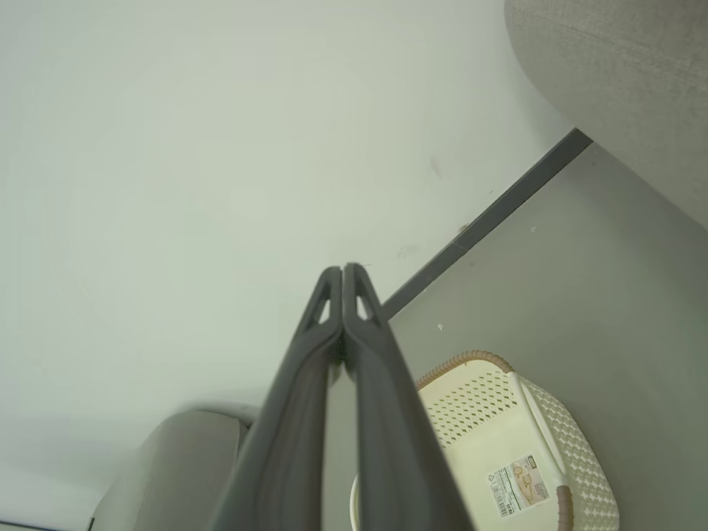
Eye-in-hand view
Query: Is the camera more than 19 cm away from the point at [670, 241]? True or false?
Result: True.
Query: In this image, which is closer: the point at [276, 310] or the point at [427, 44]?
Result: The point at [427, 44].
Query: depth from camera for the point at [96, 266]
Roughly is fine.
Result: 70 cm.
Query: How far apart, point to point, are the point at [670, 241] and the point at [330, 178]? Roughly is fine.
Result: 47 cm.
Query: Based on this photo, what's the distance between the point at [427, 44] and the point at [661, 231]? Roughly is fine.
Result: 38 cm.
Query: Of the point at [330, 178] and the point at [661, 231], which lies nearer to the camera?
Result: The point at [661, 231].
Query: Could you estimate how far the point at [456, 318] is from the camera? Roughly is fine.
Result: 69 cm.
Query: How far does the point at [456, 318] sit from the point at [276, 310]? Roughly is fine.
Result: 41 cm.
